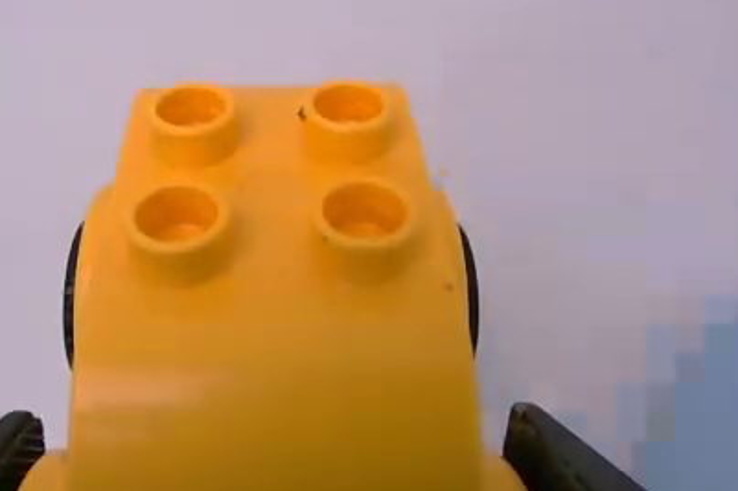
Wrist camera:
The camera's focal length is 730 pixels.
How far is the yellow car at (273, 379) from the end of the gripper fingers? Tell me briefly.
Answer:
Measured at the fingertips, my distance to the yellow car at (273, 379) is 3.6 cm.
